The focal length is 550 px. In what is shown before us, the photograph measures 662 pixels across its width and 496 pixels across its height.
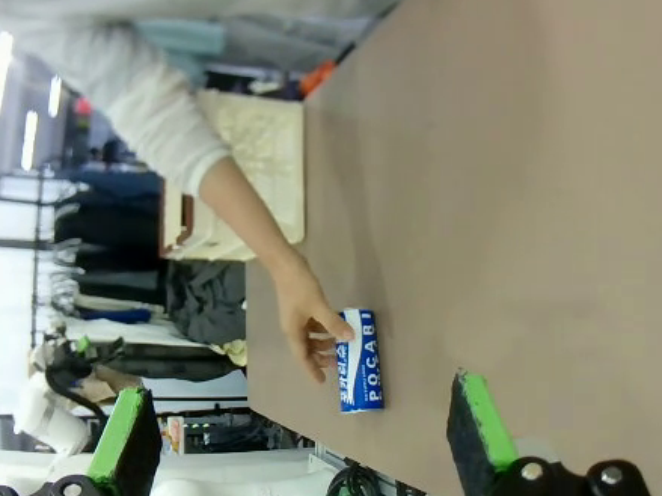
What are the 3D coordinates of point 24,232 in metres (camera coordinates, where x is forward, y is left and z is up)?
(2.103, 1.308, 0.052)

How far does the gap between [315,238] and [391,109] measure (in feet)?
0.946

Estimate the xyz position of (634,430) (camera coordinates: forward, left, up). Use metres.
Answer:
(0.347, -0.224, -0.135)

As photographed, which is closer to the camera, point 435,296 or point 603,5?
point 603,5

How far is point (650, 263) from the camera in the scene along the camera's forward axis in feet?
1.133

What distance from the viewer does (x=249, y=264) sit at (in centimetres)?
123.2

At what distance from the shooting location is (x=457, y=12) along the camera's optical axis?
0.550 meters

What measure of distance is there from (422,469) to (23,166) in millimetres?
3358

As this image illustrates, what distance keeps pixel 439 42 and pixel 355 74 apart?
212mm

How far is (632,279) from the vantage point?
360mm

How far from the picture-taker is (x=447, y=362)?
1.860 ft

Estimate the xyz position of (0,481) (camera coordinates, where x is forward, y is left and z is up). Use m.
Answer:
(1.398, 1.014, -0.757)

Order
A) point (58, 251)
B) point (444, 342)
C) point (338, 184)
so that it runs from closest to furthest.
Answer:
1. point (444, 342)
2. point (338, 184)
3. point (58, 251)

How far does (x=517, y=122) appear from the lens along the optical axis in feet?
1.557

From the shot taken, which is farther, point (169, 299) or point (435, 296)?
point (169, 299)

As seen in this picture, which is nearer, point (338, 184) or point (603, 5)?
point (603, 5)

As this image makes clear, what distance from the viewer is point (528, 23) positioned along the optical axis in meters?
0.452

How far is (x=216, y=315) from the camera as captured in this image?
187.2 centimetres

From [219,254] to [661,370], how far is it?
2.898ft

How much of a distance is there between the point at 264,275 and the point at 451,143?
65.5 centimetres

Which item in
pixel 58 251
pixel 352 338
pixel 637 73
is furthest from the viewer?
pixel 58 251

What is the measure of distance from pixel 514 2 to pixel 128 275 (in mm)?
1734

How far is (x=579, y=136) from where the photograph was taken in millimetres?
407
